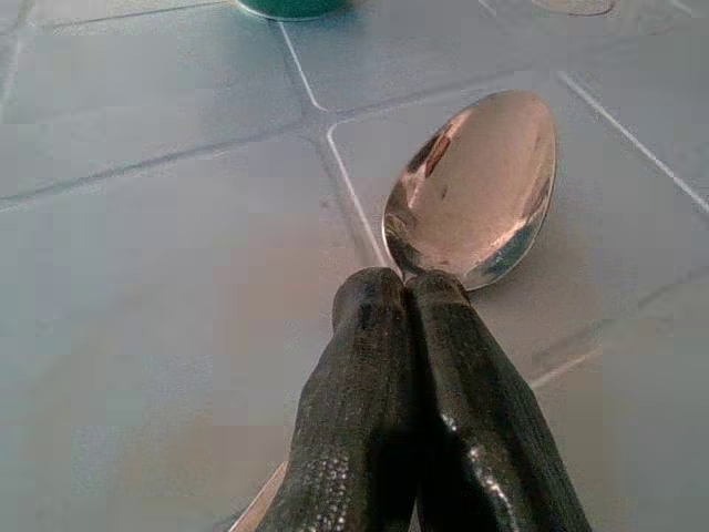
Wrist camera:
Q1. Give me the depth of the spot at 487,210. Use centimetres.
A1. 11.9 centimetres

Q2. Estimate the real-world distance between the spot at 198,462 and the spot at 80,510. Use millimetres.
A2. 23 millimetres

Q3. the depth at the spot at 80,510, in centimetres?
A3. 8.7 centimetres

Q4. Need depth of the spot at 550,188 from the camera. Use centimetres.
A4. 11.5 centimetres

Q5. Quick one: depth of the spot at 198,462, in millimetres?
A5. 92 millimetres

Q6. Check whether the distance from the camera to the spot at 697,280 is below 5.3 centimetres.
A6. no

